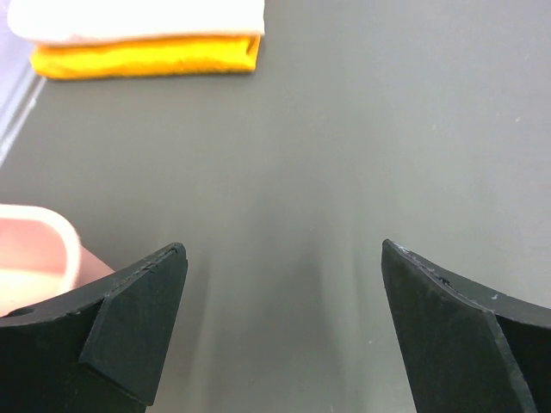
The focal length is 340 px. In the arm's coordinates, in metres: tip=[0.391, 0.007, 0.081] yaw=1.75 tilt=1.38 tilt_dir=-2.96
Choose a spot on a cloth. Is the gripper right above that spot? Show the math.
Cloth: at (186, 55)
Spot straight below the gripper: (284, 288)
Offset right in the image ≈ -0.075 m
Offset up in the image ≈ 0.175 m
Image right, in the arm's axes = (cos(yaw), sin(yaw)) = (cos(1.75), sin(1.75)) = (-0.178, 0.984)
Image up, in the arm's axes = (-sin(yaw), cos(yaw)) = (-0.984, -0.178)
Move = offset right × image right + offset up × image up = -0.075 × (-0.178, 0.984) + 0.175 × (-0.984, -0.178) = (-0.159, -0.105) m
New position = tip + move = (0.391, 0.007) + (-0.159, -0.105) = (0.232, -0.098) m
Distance to move = √((-0.159)² + (-0.105)²) = 0.191 m
Lined up (within 0.02 m)? 0.191 ≥ 0.02, so no
